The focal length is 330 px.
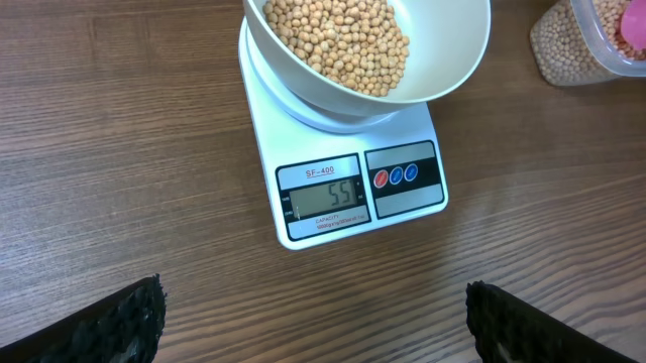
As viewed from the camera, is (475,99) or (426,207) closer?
(426,207)

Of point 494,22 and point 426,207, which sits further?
point 494,22

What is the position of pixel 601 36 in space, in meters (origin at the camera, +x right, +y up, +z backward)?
(0.254, 0.134, -0.297)

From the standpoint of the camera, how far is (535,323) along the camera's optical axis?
0.232 ft

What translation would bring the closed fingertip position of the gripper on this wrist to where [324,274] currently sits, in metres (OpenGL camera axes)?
(0.001, -0.038, -0.159)

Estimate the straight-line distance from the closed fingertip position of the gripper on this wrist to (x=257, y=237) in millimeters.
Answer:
157

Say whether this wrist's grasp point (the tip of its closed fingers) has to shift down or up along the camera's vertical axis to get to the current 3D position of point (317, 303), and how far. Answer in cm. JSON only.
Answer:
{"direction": "down", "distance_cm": 5.8}

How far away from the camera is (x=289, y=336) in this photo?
238 millimetres

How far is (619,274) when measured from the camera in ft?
1.142

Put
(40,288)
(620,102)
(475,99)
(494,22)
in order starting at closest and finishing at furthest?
(40,288) → (475,99) → (494,22) → (620,102)

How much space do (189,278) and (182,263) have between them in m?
0.012

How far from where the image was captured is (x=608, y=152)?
380mm

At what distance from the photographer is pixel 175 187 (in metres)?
0.235

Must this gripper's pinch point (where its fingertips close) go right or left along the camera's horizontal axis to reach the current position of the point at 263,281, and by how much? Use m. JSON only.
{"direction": "left", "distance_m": 0.043}

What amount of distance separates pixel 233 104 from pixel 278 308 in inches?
6.28

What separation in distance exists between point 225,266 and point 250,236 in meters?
0.027

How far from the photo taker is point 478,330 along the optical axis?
0.313 feet

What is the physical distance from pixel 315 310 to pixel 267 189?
9.8cm

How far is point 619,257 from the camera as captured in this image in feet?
1.157

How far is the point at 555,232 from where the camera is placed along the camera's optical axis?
0.333 m

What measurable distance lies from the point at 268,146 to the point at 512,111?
0.882 ft

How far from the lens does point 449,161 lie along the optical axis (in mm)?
310

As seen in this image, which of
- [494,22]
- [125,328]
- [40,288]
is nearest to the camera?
[125,328]

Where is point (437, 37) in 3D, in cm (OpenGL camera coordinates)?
(8.7, 11.1, -25.0)

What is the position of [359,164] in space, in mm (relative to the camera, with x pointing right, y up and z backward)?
(28, 14, -258)

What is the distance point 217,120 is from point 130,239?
104mm

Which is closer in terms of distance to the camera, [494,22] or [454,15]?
[454,15]
